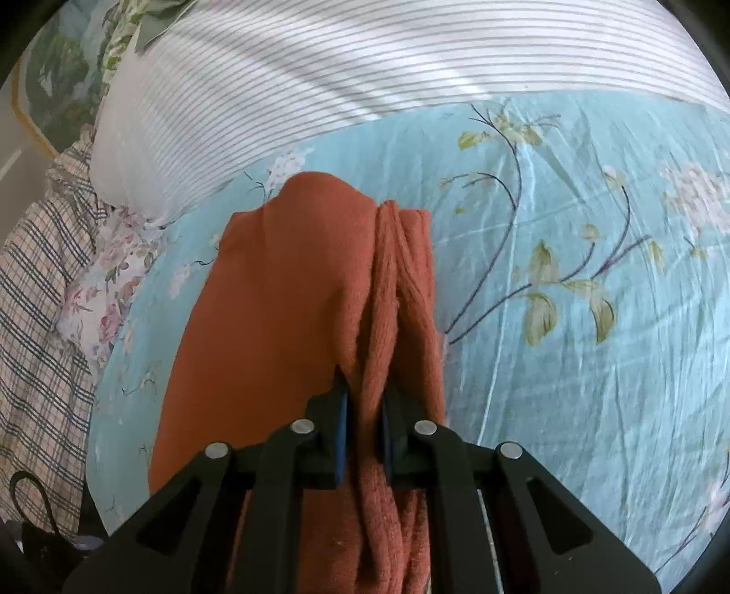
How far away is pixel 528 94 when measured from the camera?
6.58 inches

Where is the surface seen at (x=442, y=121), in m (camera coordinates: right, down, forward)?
(0.071, -0.159, 0.205)

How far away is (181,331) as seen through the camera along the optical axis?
0.305 meters

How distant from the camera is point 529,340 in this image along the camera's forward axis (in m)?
0.102

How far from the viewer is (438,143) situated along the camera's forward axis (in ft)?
0.644

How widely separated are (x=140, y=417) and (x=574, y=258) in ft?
1.614

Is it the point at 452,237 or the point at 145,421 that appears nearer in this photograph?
the point at 452,237

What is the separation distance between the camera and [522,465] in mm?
61

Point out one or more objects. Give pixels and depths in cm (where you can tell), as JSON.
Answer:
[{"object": "light-blue floral bedsheet", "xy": [570, 220], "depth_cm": 11.0}, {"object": "rust-orange knit garment", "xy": [292, 293]}, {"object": "pink floral fabric", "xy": [105, 283]}]

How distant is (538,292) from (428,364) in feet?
0.196

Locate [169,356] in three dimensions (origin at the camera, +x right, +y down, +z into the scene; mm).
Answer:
(-250, 70, 299)

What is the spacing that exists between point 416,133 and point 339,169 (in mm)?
82

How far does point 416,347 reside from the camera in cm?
11.1

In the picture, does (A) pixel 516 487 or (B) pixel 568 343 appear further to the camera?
(B) pixel 568 343

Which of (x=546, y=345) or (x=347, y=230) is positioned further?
(x=347, y=230)

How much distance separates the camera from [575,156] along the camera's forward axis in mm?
121

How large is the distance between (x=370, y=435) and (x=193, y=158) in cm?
46.6

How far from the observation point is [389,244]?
12.6cm
